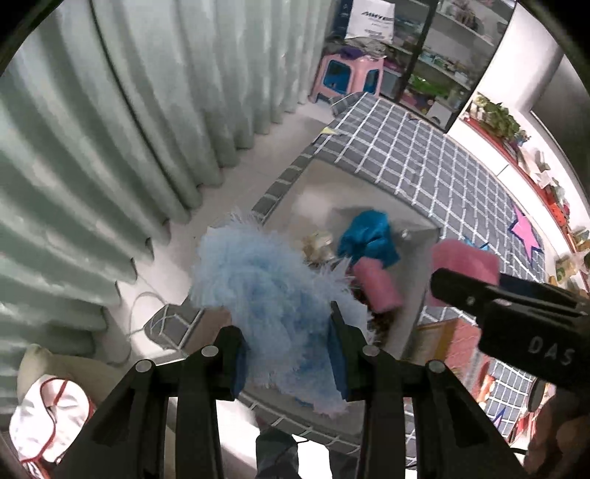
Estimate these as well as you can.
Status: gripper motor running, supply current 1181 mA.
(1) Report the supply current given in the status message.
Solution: 1181 mA
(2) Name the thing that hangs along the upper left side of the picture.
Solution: It is a pale green curtain.
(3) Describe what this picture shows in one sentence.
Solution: A black gripper holds a fluffy light blue item above a grey bin with a few other soft items in it, on a grey grid-patterned surface beside a pale green curtain.
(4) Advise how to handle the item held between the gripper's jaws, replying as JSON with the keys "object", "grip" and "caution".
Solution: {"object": "fluffy light blue item", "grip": "gentle but secure, closing on a thick part of it", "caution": "keep loose fibres from catching in the jaws"}
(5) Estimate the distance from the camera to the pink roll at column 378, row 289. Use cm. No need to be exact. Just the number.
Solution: 24
